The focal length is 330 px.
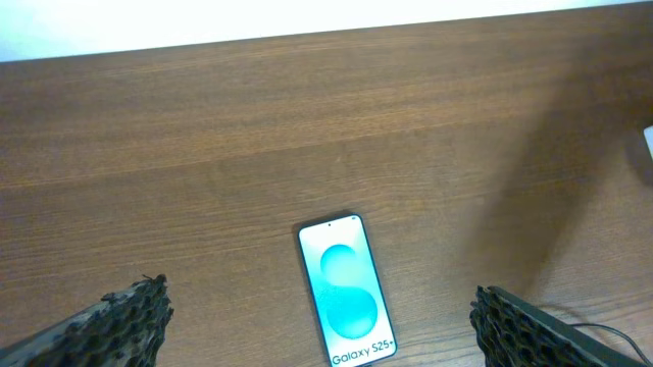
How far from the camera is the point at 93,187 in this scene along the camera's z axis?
36.0cm

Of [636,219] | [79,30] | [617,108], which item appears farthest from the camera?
[617,108]

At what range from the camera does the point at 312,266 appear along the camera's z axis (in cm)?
36.4

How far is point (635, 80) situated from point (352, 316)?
0.522 meters

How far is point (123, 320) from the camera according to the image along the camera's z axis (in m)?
0.075

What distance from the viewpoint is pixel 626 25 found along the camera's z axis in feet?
1.605

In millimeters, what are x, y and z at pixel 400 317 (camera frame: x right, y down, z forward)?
(83, 151, 373)

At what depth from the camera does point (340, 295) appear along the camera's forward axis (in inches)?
14.21

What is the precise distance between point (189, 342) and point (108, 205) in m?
0.171

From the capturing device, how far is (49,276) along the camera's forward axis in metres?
0.339

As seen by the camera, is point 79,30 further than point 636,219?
No

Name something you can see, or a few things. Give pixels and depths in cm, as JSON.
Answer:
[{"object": "phone", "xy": [347, 296], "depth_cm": 36.1}]

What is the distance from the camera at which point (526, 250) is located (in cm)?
40.6

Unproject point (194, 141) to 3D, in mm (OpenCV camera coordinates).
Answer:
(-154, -50, 382)

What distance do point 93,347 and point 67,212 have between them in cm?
36.8

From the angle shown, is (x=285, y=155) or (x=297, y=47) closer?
(x=285, y=155)

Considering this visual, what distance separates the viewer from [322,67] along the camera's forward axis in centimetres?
41.7
